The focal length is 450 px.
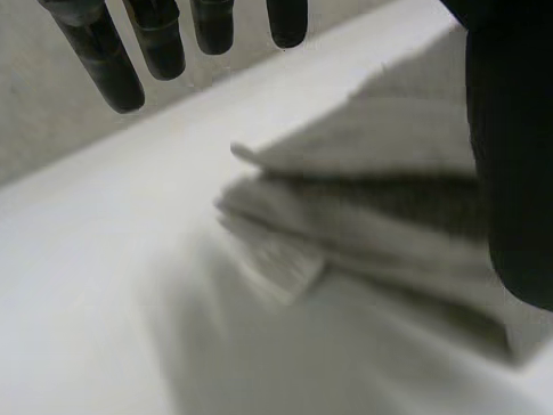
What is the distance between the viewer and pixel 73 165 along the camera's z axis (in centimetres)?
60.1

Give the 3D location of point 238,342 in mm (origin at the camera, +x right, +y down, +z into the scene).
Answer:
(-27, 98, 323)

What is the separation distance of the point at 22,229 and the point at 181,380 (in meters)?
0.309

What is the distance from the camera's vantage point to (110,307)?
38.4 cm

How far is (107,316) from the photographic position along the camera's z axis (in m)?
0.376

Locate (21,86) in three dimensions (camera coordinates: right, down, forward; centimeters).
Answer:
(-32.1, -15.3, 58.5)

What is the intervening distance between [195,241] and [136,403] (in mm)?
154

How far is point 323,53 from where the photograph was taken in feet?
2.196

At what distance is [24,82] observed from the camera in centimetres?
58.6

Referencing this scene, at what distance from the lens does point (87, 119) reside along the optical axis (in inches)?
24.74

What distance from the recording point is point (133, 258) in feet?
1.395

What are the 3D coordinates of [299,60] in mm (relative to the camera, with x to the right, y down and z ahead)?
(35, -217, 668)

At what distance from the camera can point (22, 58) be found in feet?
1.893

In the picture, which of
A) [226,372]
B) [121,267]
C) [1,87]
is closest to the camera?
[226,372]

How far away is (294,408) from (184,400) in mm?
77

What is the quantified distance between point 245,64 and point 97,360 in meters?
0.494

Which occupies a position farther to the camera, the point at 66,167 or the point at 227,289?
the point at 66,167

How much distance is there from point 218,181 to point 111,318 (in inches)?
6.99

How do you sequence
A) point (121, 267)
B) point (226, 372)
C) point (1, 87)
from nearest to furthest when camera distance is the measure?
point (226, 372)
point (121, 267)
point (1, 87)

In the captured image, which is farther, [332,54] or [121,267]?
[332,54]

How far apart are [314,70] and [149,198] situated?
0.295m

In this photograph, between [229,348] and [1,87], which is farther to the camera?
[1,87]

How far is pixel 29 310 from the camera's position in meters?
0.406
